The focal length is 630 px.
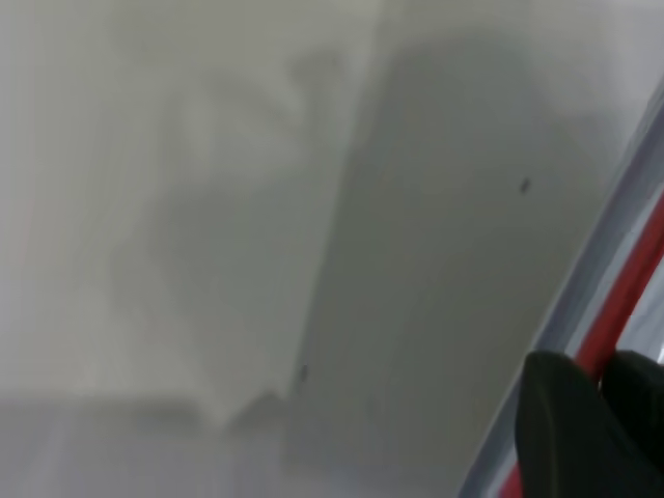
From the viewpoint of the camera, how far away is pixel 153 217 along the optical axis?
0.234 meters

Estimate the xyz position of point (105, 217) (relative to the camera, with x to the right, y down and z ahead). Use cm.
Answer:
(-8.3, -1.4, 22.8)

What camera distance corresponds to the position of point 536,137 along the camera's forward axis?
0.311m

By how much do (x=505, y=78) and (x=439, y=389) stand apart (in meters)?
0.156

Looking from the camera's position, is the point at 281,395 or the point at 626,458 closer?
the point at 626,458

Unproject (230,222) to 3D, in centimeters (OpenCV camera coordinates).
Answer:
(-4.1, -1.3, 24.1)

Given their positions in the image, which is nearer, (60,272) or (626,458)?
(626,458)

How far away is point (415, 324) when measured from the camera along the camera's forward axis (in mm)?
261

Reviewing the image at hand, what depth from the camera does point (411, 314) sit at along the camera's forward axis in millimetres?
261

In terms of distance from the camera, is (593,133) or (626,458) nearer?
(626,458)

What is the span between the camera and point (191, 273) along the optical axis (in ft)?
0.765

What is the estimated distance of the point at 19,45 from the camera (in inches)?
9.02

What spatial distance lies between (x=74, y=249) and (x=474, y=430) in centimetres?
16.9

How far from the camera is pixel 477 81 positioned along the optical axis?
305mm

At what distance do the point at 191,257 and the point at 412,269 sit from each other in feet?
0.299

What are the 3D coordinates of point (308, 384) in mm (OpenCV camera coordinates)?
(-11, 48, 237)

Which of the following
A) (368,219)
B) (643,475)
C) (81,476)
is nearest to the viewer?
(643,475)

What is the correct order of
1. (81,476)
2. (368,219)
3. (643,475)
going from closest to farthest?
(643,475), (81,476), (368,219)

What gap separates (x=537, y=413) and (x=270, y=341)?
138 mm

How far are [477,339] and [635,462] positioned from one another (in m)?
0.183

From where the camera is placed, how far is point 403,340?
0.257m

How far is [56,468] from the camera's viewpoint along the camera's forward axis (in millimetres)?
202

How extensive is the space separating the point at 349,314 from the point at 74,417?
0.104m
